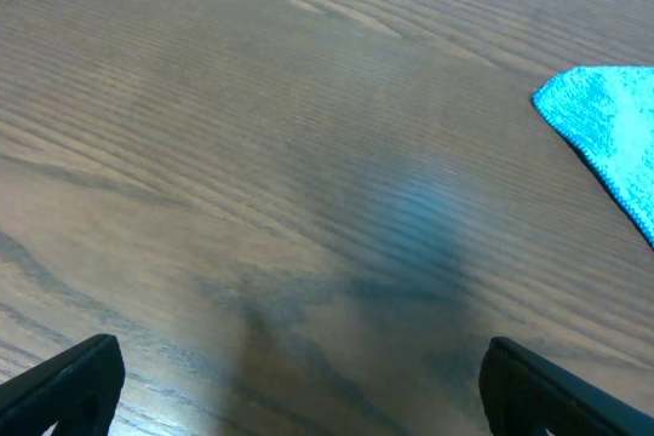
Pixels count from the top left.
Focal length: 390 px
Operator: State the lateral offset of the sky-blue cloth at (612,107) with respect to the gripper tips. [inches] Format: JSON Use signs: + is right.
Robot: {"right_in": 8.5}
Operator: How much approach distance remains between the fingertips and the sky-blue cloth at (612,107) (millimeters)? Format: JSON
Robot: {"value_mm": 204}
